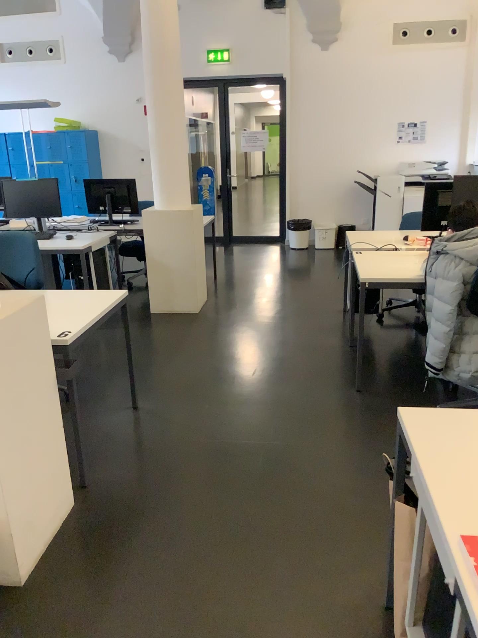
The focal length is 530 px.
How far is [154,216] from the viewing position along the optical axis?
481 cm

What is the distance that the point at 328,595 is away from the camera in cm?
181

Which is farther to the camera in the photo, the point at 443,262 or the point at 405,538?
the point at 443,262

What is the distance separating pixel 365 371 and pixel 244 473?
1167mm

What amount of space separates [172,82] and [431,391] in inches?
128

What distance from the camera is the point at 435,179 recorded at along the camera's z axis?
3.86m

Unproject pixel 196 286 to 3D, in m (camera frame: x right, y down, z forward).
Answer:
(-0.39, -0.24, 4.95)

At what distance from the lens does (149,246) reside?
4.89 metres

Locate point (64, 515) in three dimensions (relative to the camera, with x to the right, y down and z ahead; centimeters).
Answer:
(-73, 86, 223)

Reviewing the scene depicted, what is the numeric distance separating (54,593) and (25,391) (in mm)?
715

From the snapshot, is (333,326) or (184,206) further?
(184,206)

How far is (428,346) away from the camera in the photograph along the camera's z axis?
9.35 feet

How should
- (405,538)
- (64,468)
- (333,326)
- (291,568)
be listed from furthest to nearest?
(333,326), (64,468), (291,568), (405,538)

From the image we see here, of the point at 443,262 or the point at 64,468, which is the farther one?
the point at 443,262

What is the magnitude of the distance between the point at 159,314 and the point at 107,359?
106 cm

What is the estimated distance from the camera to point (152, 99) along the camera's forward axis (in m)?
4.53

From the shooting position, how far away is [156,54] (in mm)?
4402

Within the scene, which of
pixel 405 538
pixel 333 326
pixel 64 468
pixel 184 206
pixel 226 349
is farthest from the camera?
pixel 184 206

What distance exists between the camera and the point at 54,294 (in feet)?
9.45

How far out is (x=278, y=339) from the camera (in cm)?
422

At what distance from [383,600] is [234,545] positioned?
573 millimetres

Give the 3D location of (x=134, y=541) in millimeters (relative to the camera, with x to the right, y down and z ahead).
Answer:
(-408, 900, 2088)

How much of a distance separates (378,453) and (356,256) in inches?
56.4
